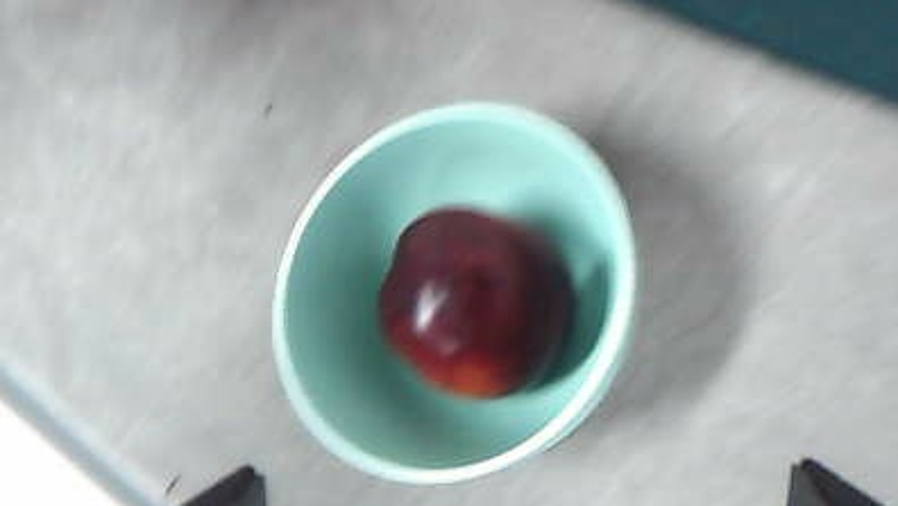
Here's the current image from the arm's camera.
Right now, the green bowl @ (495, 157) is 0.240 m from the gripper tips.
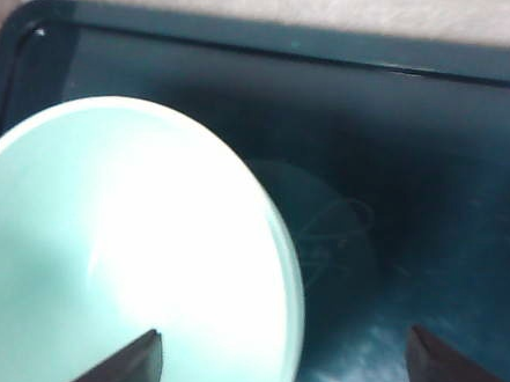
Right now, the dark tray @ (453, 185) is 0.081 m from the gripper tips.
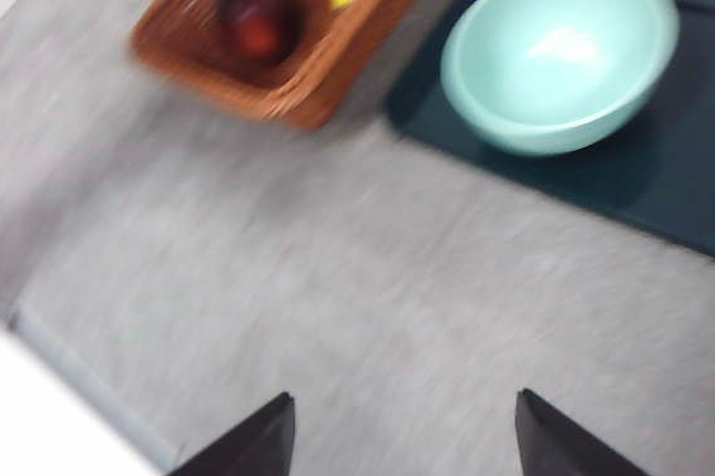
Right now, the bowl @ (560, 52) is 0.320 m from the gripper tips.
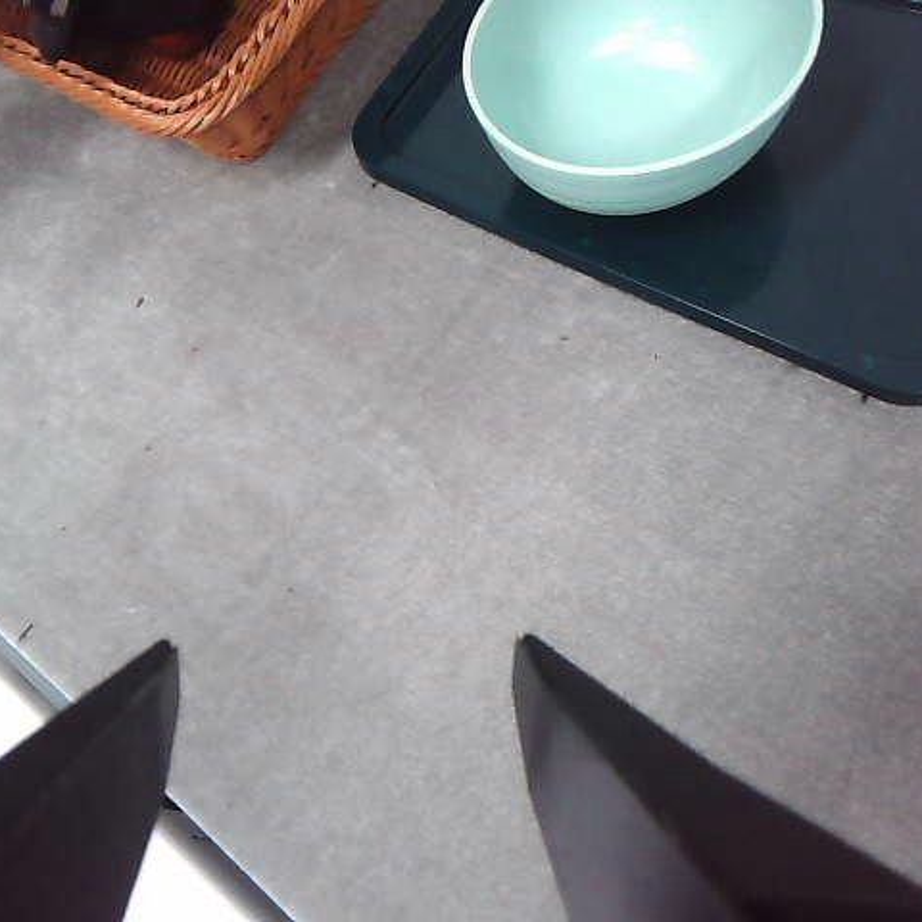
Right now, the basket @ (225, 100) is 0.293 m from the gripper tips.
